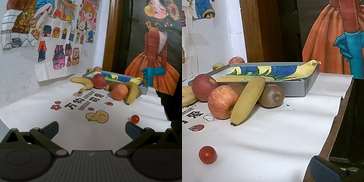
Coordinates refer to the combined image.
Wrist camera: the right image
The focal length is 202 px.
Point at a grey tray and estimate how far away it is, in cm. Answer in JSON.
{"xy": [307, 85], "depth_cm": 45.1}
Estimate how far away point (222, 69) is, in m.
0.751
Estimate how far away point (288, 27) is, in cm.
90.9
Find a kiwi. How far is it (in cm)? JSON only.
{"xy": [271, 96], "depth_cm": 40.8}
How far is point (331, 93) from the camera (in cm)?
46.0
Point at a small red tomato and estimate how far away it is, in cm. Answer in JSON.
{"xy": [207, 154], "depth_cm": 26.6}
